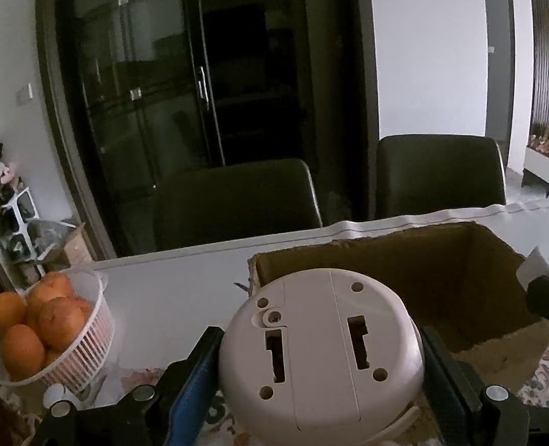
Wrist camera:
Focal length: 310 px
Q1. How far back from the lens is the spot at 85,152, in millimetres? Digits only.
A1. 1412

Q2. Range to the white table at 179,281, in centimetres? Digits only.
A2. 52.0

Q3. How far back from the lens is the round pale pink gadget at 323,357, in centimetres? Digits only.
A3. 8.4

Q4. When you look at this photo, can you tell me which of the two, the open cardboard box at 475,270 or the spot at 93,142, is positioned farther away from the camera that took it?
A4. spot at 93,142

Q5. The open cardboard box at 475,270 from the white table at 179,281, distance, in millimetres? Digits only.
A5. 450

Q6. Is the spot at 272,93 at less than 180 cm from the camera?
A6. Yes.

